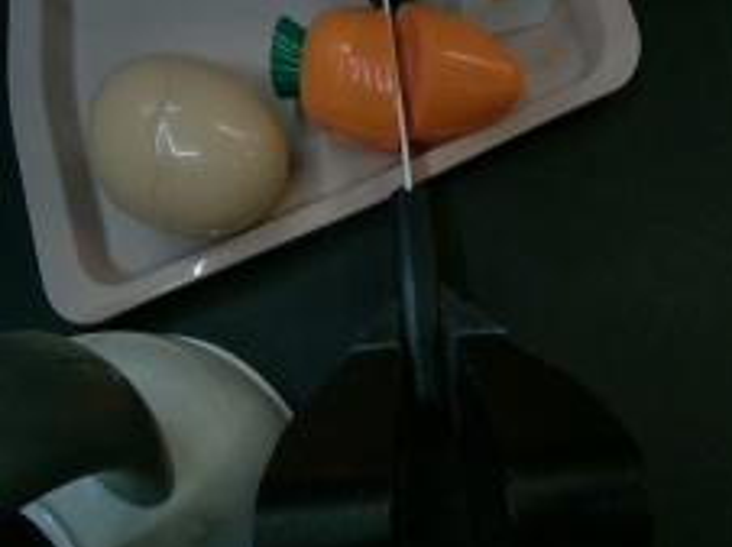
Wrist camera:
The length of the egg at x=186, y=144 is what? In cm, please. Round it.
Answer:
6
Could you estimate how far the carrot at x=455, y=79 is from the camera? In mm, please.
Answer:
170
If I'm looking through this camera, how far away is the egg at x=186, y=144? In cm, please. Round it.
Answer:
16
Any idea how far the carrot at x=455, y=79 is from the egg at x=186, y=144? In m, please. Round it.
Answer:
0.09
